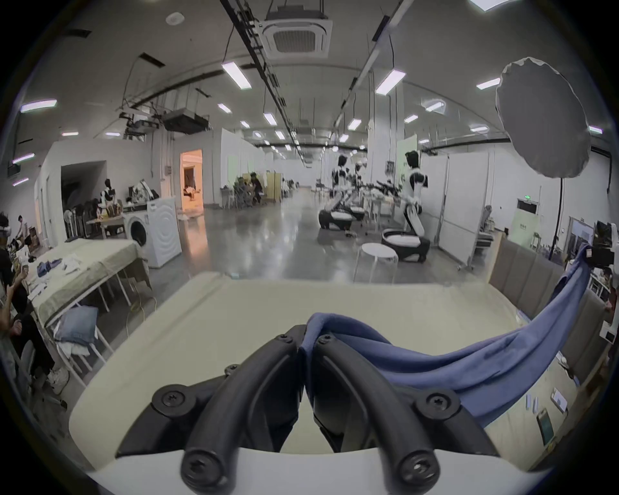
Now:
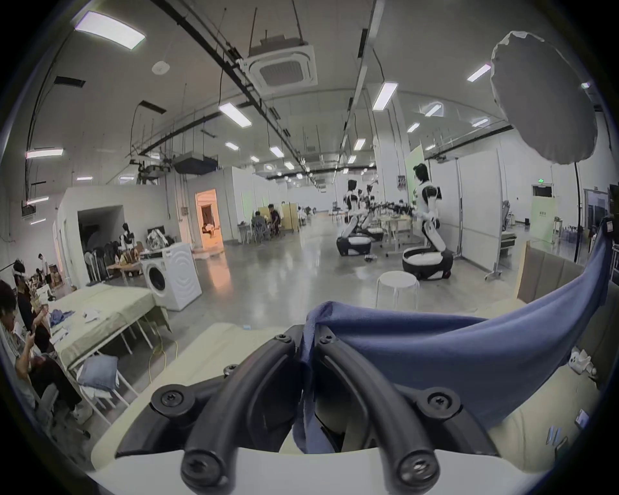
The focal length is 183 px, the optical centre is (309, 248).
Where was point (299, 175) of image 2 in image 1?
[287, 146]
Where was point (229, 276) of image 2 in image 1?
[206, 239]
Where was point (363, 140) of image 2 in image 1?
[358, 121]
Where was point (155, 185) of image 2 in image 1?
[141, 141]
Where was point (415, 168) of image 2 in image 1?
[407, 154]
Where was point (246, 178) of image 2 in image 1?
[234, 142]
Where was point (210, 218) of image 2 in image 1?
[191, 181]
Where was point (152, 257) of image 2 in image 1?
[136, 210]
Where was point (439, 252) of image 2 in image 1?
[418, 237]
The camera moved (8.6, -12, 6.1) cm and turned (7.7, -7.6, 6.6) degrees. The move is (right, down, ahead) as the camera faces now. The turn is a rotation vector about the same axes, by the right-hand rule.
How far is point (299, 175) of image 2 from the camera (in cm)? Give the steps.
Match in image 1: (287, 146)
Lens distortion: too large to triangulate
Depth ~ 737.4 cm
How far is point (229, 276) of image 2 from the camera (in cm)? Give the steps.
Match in image 1: (206, 239)
Lens distortion: too large to triangulate
Depth ~ 334.8 cm
